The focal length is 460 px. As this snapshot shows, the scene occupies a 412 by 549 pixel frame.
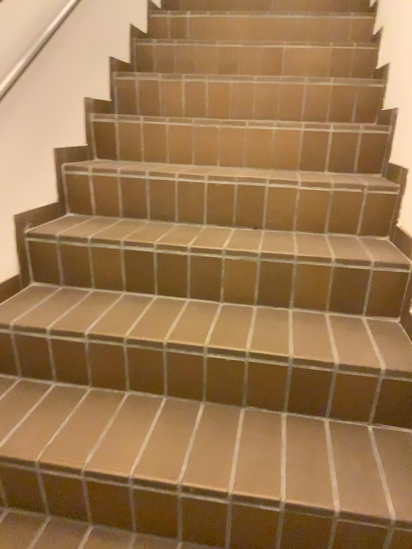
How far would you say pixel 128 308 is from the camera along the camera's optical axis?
4.48 ft

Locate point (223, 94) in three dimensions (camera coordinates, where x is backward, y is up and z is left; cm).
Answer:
(-202, 77, -8)

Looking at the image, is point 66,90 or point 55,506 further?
point 66,90

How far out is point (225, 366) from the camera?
1.17m

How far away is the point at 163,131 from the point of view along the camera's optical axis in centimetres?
184

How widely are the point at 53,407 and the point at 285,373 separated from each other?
0.60 meters

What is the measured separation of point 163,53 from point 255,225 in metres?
1.24

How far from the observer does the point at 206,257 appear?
1374 millimetres

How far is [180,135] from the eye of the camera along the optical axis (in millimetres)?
1828

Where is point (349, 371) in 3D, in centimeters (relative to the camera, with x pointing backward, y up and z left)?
(-111, -25, -35)

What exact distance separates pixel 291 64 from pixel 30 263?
1.49m

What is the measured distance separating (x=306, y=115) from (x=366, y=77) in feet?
1.25

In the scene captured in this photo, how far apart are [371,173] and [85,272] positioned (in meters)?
1.08

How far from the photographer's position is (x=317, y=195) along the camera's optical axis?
154cm

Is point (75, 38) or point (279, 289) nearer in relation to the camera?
point (279, 289)

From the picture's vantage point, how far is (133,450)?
1.04 m

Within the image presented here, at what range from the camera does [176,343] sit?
3.89 feet

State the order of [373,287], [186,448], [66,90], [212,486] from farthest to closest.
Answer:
[66,90]
[373,287]
[186,448]
[212,486]

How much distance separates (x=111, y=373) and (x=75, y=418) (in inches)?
5.9

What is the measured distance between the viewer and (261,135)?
178 centimetres

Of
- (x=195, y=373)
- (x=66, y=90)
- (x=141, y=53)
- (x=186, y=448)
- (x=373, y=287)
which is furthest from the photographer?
(x=141, y=53)

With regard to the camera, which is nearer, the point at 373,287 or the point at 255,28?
the point at 373,287

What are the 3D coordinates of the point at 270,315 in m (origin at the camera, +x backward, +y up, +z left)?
(-1.36, -0.14, -0.19)
